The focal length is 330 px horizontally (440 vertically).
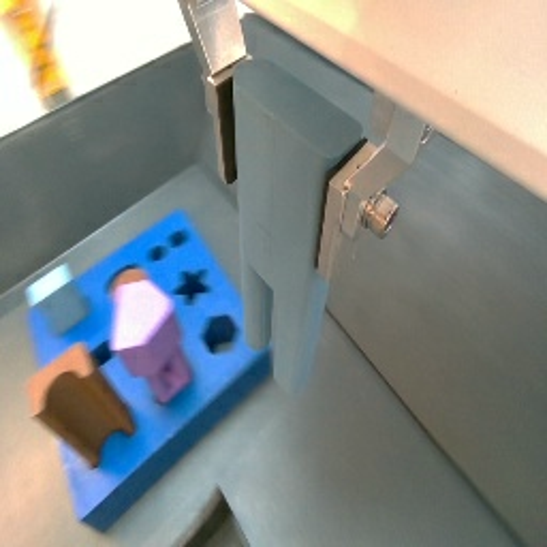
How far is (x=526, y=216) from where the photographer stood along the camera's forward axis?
1.047 feet

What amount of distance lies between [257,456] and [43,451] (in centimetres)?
25.5

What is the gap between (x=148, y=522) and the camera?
13.80 inches

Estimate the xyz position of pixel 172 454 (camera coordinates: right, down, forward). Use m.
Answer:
(-0.104, 0.147, 0.360)

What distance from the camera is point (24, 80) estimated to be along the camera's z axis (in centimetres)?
48.0

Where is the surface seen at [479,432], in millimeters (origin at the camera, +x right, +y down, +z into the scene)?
(217, 122, 338)

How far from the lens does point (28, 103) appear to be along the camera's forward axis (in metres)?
0.482

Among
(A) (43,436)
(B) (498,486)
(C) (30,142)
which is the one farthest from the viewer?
(C) (30,142)

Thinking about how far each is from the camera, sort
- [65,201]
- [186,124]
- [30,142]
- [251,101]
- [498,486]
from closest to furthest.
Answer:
[251,101] < [498,486] < [30,142] < [65,201] < [186,124]

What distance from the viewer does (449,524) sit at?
33.3 cm

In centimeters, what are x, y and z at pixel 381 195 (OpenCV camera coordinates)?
(3.5, -1.8, 10.1)

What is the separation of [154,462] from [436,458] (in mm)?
304

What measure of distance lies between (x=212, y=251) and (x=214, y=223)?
0.047 m

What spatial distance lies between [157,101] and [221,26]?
0.492 m

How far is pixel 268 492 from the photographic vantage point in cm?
35.7

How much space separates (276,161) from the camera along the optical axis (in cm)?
12.3

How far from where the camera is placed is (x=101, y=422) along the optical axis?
0.323m

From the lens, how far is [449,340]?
35.8cm

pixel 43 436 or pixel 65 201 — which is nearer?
pixel 43 436

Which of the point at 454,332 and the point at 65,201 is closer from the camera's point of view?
the point at 454,332

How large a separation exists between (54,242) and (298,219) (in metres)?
0.536

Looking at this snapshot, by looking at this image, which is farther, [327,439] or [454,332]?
[327,439]

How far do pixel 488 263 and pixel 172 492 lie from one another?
0.381 metres
